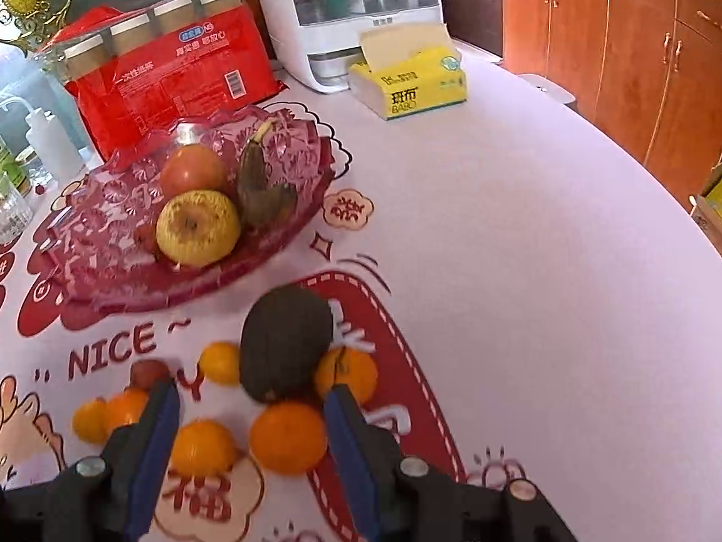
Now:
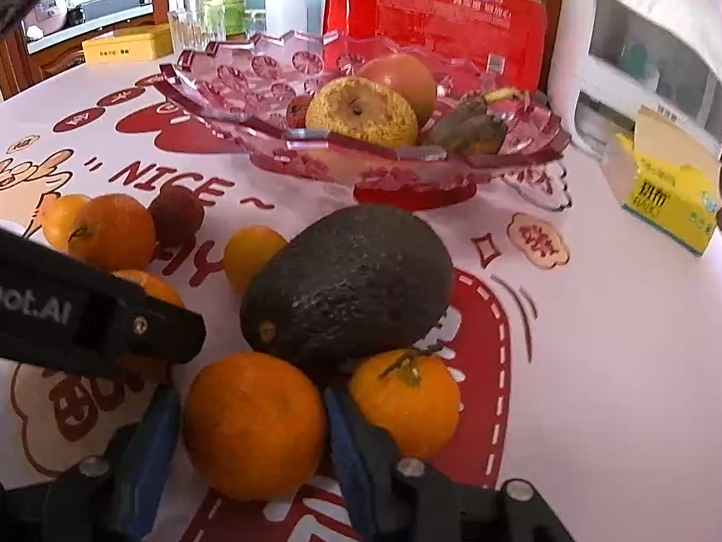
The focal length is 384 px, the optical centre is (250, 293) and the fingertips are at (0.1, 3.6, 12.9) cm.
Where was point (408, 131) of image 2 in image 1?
[231, 214]
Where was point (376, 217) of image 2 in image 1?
[271, 304]
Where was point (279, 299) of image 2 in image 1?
[267, 379]
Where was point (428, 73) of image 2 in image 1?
[209, 150]
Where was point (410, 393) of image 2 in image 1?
[348, 377]
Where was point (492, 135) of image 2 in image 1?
[290, 198]
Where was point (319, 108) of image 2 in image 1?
[170, 240]
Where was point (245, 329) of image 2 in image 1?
[260, 402]
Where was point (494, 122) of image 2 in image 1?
[285, 189]
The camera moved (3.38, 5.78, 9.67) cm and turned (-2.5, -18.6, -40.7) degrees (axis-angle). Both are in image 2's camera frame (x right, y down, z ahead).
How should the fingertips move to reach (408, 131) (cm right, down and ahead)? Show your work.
Same point in image 1: (231, 214)
Lens distortion: too large to triangulate
Depth by eye ≈ 20.0 cm
Right of the camera ≈ 9.4 cm
Down from the camera ≈ -9.6 cm
From the fingertips = (right, down, depth) - fingertips = (9.4, -9.6, 20.0) - (0.1, 3.6, 12.9) = (9.3, -13.2, 7.1) cm
Between the fingers? no
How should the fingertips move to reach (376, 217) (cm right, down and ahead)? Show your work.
Same point in image 1: (271, 304)
Lens distortion: small
Corrected for the turn = (271, 304) rotated by (2.5, 18.6, 40.7) degrees = (384, 345)
Shift in y = 345 - 217 = 128 px
Pixels from centre = 345 - 293 = 52 px
Depth = (focal length · move down - pixels from centre · move ahead) / shift = (384 · 5.78 - 52 · 9.67) / 128 = (2219.52 - 502.84) / 128 = 1716.68 / 128 = 13.4 cm
Right of the camera ≈ 4.6 cm
Down from the camera ≈ -2.8 cm
From the fingertips = (right, down, depth) - fingertips = (4.6, -2.8, 13.4) - (0.1, 3.6, 12.9) = (4.5, -6.4, 0.5) cm
Between the fingers? no
